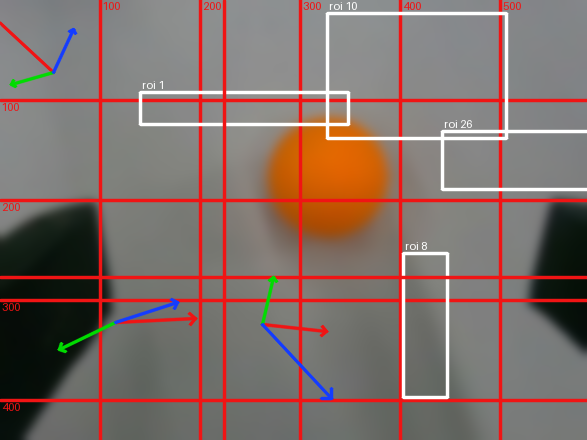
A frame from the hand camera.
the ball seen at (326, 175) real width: 3.9 cm.
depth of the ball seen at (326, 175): 13.2 cm.
